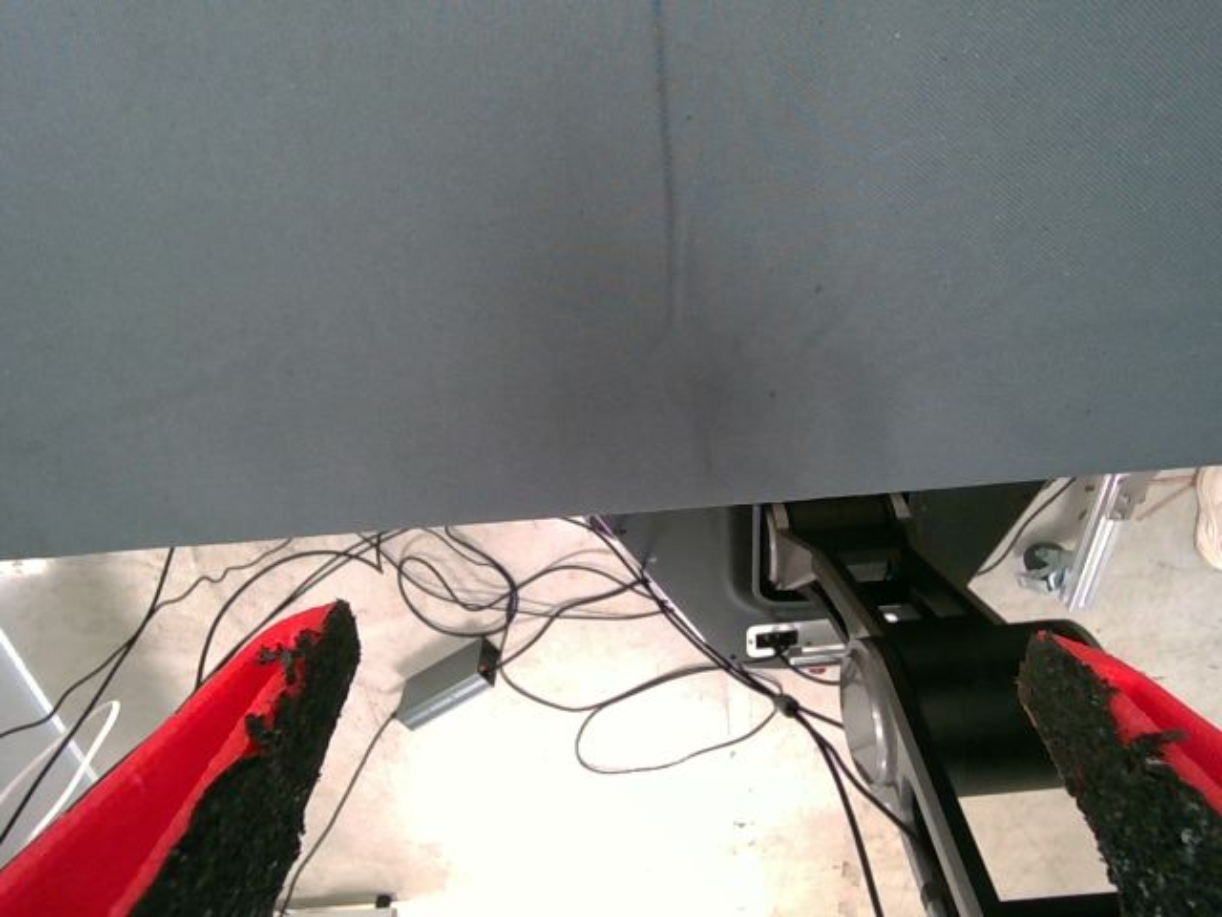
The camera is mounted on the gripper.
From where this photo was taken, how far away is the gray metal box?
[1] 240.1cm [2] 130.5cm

2

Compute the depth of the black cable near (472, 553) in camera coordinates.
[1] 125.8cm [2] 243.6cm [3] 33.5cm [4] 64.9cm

1

